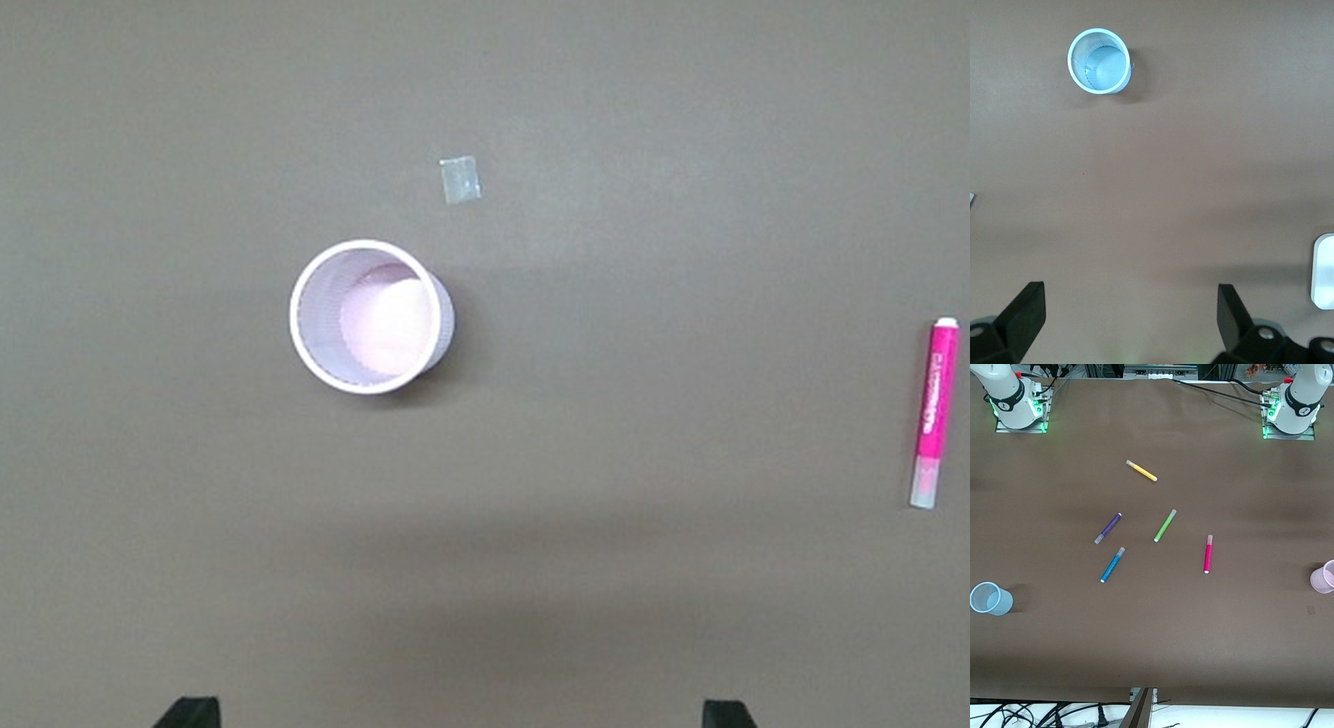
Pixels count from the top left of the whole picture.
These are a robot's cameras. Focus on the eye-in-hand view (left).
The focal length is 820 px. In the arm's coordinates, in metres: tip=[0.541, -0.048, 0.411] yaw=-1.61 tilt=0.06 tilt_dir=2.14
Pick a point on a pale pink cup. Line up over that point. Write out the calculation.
Pale pink cup: pixel (371, 315)
Spot straight below the gripper: (531, 427)
Error right in the picture ≈ -0.108 m
Error up in the picture ≈ 0.081 m
Picture right, in the arm's axes = (cos(yaw), sin(yaw)) = (cos(-1.61), sin(-1.61)) = (-0.039, -0.999)
Picture up, in the arm's axes = (-sin(yaw), cos(yaw)) = (0.999, -0.039)
Move = error right × picture right + error up × picture up = -0.108 × (-0.039, -0.999) + 0.081 × (0.999, -0.039) = (0.085, 0.105) m
Goal = tip + move = (0.541, -0.048) + (0.085, 0.105) = (0.626, 0.057) m
Distance to move = √(0.085² + 0.105²) = 0.135 m
Lined up before the move (within 0.02 m)? 0.135 ≥ 0.02, so no
